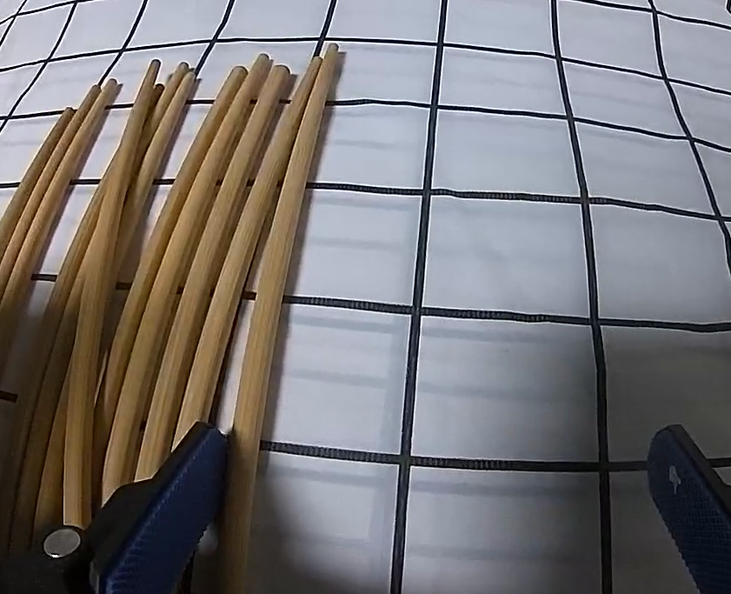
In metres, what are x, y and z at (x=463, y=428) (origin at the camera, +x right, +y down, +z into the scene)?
(0.023, 0.031, 0.122)

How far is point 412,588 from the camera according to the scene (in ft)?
0.34

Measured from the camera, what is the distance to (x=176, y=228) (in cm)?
15.1

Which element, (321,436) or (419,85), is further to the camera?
(419,85)

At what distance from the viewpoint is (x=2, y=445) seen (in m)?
0.12

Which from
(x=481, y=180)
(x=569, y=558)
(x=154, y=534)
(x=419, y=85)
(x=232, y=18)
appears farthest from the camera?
(x=232, y=18)

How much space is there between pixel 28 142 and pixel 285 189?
4.88 inches

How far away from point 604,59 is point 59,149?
0.22m

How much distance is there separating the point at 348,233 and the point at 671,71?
155mm

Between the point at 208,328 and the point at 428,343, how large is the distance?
2.24 inches

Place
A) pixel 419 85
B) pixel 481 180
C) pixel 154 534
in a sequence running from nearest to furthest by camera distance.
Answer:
1. pixel 154 534
2. pixel 481 180
3. pixel 419 85

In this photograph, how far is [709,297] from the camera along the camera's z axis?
0.13 meters

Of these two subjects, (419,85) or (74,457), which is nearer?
(74,457)

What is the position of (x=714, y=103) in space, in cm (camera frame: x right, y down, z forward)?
(14.0, -8.1, 17.4)

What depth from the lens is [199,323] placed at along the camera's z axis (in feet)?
0.45

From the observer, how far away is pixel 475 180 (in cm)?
15.7

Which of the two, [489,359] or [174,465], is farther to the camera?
[489,359]

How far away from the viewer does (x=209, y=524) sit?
11.1 centimetres

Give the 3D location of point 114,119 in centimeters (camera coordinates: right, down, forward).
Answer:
(-9.9, -6.7, 18.4)

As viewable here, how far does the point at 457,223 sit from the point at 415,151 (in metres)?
0.03

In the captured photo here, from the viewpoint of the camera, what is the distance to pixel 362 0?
204 mm

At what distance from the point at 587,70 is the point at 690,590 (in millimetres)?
182

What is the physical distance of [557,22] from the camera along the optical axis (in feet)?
0.64
